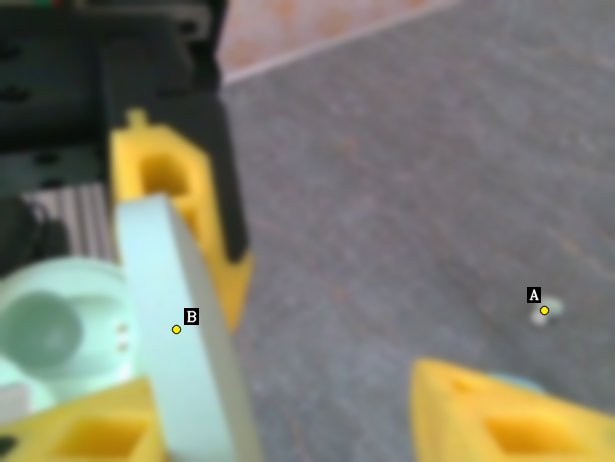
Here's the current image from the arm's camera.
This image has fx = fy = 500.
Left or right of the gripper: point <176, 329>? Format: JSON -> {"answer": "left"}
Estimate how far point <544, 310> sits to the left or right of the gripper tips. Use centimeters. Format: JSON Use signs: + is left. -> {"left_cm": -18.1}
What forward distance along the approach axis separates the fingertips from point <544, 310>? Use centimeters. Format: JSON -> {"answer_cm": 24.7}
